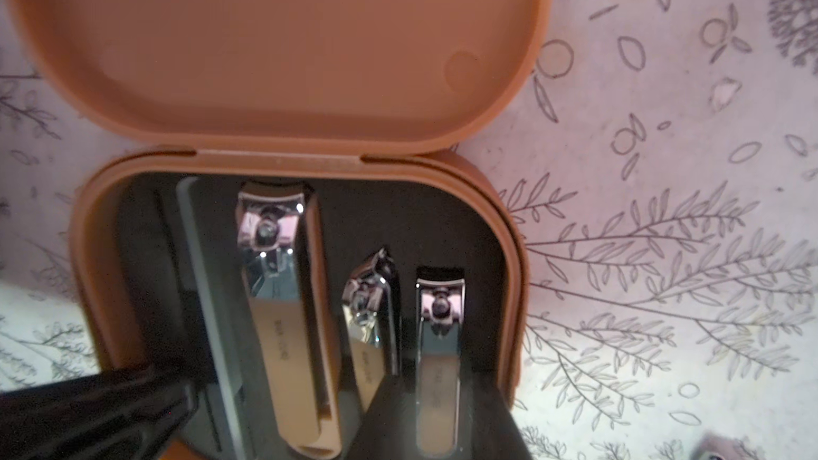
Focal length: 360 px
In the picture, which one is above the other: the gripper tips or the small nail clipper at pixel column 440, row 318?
The small nail clipper at pixel column 440, row 318 appears above the gripper tips in the picture.
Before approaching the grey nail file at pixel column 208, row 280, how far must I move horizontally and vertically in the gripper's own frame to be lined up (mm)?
The gripper should go 59 millimeters left and 29 millimeters up.
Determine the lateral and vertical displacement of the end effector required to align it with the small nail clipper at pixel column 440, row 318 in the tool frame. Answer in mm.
Move 1 millimeter right and 22 millimeters up.
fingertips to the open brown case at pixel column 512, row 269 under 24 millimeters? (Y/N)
N
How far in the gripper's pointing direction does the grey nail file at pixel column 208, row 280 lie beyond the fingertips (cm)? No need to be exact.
About 1 centimeter along the axis.
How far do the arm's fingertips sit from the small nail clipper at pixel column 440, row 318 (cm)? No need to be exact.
approx 2 centimeters
